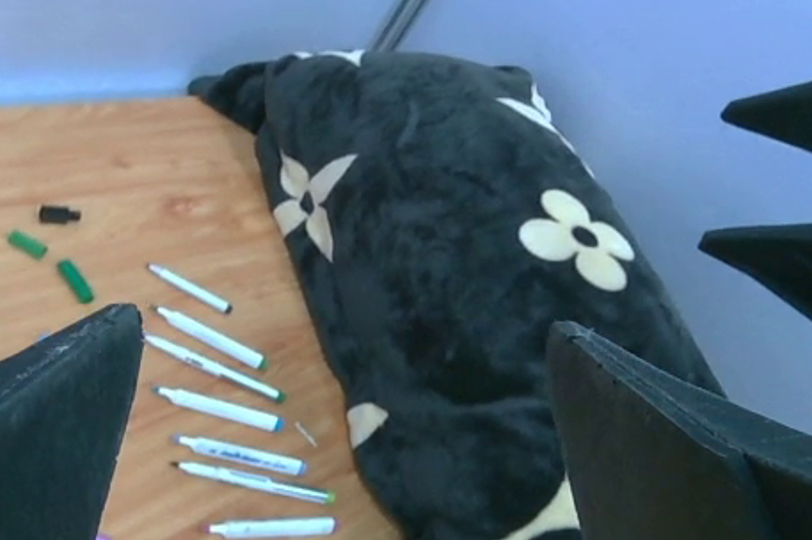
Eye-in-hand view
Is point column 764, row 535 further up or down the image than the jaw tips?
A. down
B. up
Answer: A.
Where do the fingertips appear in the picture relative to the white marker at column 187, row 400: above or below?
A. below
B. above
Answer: B.
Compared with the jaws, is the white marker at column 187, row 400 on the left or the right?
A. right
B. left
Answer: B.
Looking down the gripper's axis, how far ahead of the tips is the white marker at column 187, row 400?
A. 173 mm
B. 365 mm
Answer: A.
